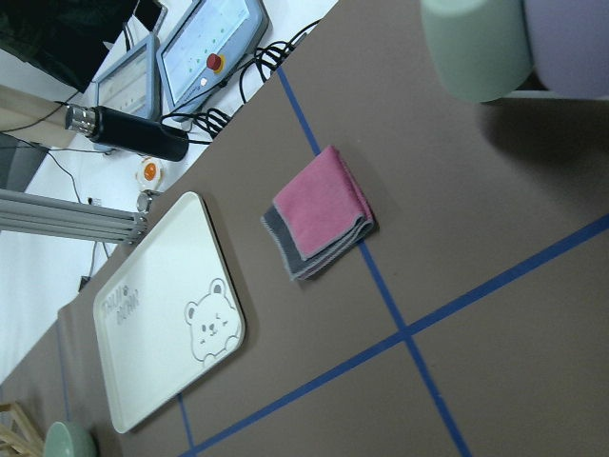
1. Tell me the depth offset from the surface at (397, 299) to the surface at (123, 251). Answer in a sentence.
From the camera, the surface at (123, 251) is more distant than the surface at (397, 299) by 36.7 cm.
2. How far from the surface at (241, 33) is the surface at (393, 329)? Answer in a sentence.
The direct distance between the surface at (393, 329) and the surface at (241, 33) works out to 62.4 cm.
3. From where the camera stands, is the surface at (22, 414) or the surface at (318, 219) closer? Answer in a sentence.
Comparing the surface at (22, 414) with the surface at (318, 219), the nearer to the camera is the surface at (318, 219).
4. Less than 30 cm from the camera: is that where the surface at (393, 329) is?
No.
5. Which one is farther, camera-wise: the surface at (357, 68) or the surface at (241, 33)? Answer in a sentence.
For the surface at (357, 68) versus the surface at (241, 33), the deeper object is the surface at (241, 33).
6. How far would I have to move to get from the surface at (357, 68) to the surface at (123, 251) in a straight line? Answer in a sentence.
The Euclidean distance from the surface at (357, 68) to the surface at (123, 251) measures 55.0 cm.
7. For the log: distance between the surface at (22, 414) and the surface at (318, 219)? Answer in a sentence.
The distance separating the surface at (22, 414) and the surface at (318, 219) is roughly 96.1 cm.
